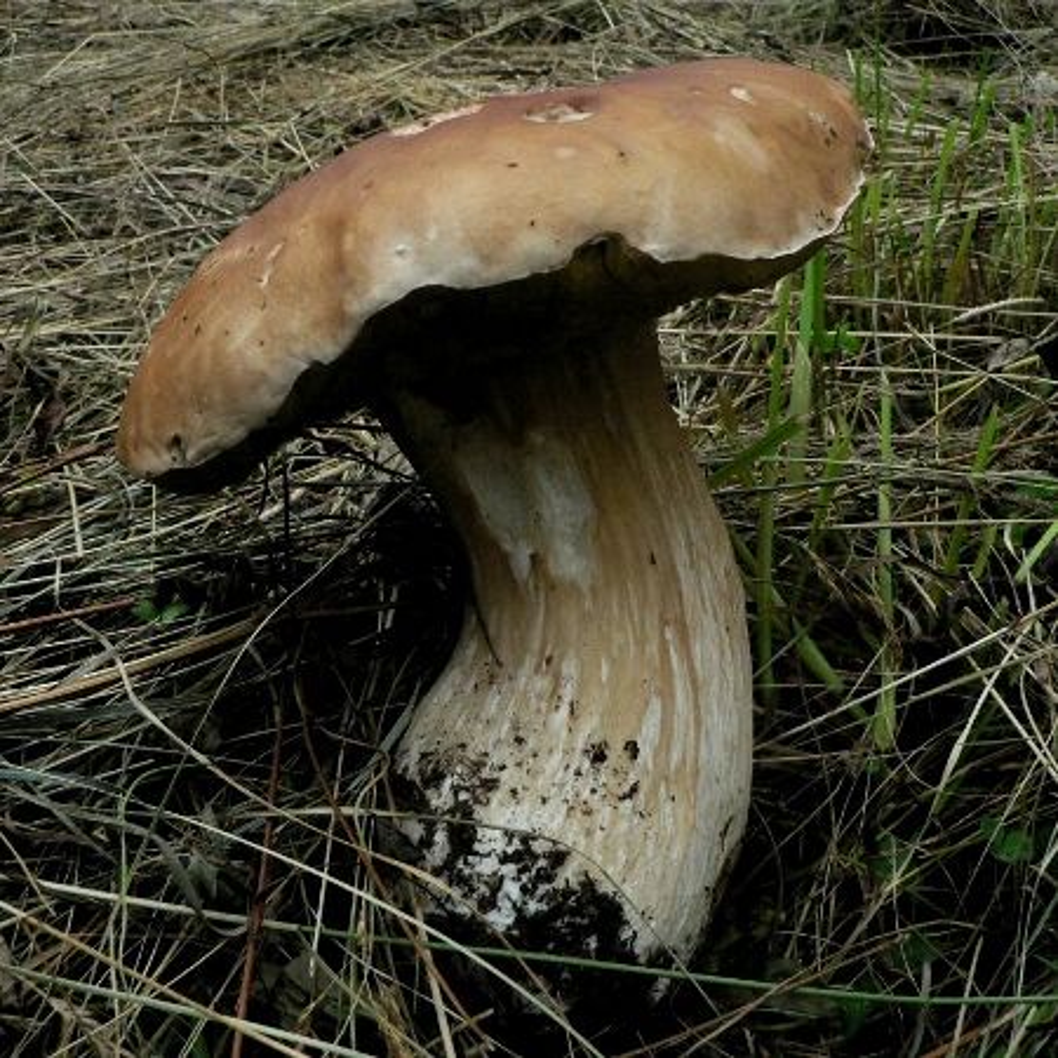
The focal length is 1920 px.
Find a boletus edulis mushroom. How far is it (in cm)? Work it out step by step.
Location: (534, 454)
Edge pixels: (506, 102), (577, 948)
Apparent size = sqrt((577 - 506)^2 + (948 - 102)^2) = 849 px
Real size ≈ 18.6 cm
Distance = focal length * real size / apparent size = 1920 * 18.6 / 849 = 42.1 cm
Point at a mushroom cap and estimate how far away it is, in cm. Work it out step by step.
Location: (492, 229)
Edge pixels: (132, 384), (852, 102)
Apparent size = sqrt((852 - 132)^2 + (384 - 102)^2) = 773 px
Real size ≈ 15.1 cm
Distance = focal length * real size / apparent size = 1920 * 15.1 / 773 = 37.5 cm
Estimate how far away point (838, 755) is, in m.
0.458
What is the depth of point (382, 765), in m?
0.457
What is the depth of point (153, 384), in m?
0.403
